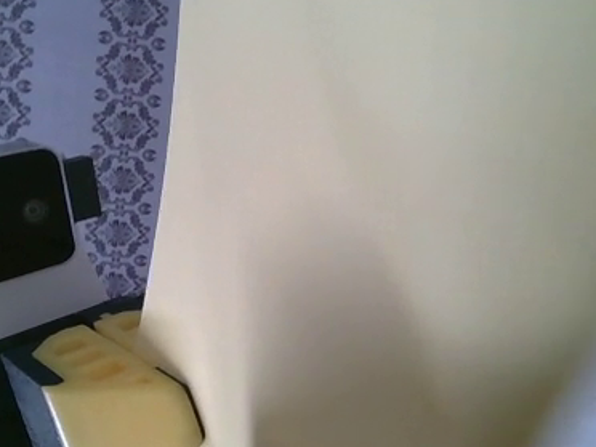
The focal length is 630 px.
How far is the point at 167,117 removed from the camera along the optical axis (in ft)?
2.262

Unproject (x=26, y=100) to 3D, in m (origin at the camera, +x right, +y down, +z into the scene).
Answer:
(-0.285, -0.129, 0.646)

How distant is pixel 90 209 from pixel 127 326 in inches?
2.10

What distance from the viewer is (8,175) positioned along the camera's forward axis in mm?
202

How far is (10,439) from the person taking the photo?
19.1cm

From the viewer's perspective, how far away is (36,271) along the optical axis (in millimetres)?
210

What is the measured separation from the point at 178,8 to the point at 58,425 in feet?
1.963

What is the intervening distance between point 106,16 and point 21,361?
1.833 feet

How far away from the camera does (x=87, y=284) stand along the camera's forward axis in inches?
8.68

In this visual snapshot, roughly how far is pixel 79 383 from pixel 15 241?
74mm

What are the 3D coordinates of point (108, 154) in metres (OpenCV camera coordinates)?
(-0.208, -0.075, 0.679)

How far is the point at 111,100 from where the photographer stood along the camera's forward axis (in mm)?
671

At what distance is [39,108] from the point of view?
25.64 inches

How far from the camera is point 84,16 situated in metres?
0.648

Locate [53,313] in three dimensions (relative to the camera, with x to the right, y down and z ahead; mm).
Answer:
(-85, 31, 213)

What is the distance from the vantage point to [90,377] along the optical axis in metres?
0.156
